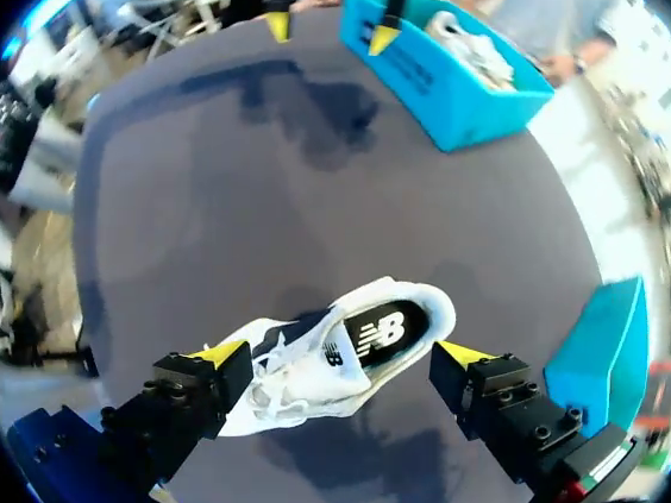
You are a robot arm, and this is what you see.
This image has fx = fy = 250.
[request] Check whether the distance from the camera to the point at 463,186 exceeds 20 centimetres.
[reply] yes
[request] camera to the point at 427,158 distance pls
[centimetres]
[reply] 34.6 centimetres
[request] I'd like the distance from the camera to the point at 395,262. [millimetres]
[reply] 301 millimetres
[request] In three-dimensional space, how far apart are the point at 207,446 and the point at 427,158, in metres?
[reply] 0.515 metres
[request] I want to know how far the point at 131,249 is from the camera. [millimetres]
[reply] 269 millimetres
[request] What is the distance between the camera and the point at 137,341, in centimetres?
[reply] 24.0 centimetres
